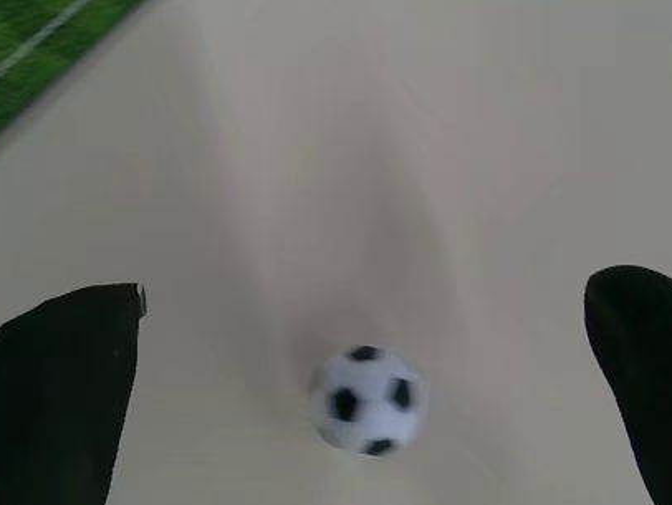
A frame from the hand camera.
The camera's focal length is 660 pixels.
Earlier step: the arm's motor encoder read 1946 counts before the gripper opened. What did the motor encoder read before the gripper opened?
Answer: 1946 counts
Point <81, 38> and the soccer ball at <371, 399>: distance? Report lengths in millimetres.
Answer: Roughly 138 mm in a straight line.
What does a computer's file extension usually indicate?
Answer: It usually indicates what type of file it is.
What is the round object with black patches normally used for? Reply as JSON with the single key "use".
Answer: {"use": "playing soccer"}
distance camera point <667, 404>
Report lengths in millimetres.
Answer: Approximately 78 mm.
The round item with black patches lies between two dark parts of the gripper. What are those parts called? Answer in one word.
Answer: Fingers
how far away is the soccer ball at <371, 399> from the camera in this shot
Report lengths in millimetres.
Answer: Estimated at 122 mm.
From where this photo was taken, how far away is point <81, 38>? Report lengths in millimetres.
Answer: 190 mm or so.
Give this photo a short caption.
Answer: Soccer ball on a pale surface
